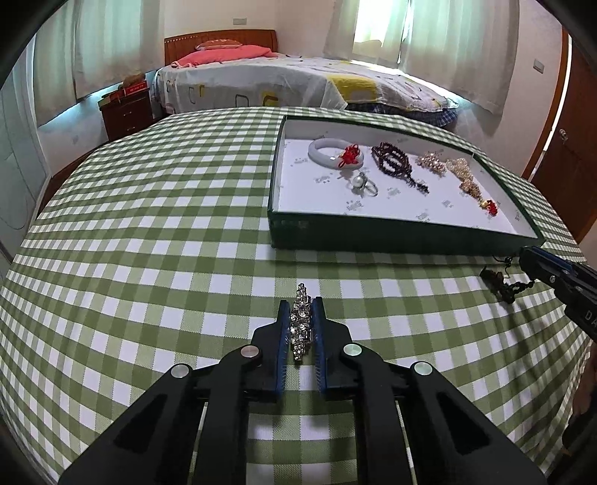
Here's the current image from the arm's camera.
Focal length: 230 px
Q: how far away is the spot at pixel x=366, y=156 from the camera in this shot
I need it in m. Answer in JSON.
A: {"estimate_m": 0.276}
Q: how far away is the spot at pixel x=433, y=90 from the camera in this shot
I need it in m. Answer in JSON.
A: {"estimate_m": 1.127}
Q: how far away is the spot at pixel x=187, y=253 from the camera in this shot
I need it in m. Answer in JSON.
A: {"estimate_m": 0.157}
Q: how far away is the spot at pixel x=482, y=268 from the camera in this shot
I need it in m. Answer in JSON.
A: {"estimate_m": 0.169}
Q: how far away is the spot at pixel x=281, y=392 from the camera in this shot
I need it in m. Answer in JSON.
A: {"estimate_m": 0.067}
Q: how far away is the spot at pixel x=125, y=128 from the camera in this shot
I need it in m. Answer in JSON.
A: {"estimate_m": 1.289}
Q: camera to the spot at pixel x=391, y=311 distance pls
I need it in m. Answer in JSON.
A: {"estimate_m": 0.139}
